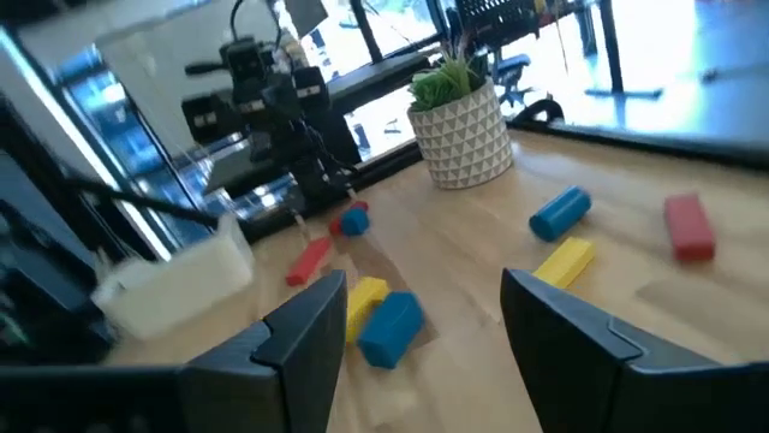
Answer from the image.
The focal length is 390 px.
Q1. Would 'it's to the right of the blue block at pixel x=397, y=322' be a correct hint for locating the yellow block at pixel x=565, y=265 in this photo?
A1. Yes.

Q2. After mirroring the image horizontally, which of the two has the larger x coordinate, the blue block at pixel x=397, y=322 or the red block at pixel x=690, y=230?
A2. The blue block.

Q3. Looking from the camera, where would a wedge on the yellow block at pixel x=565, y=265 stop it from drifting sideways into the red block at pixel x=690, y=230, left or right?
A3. Right.

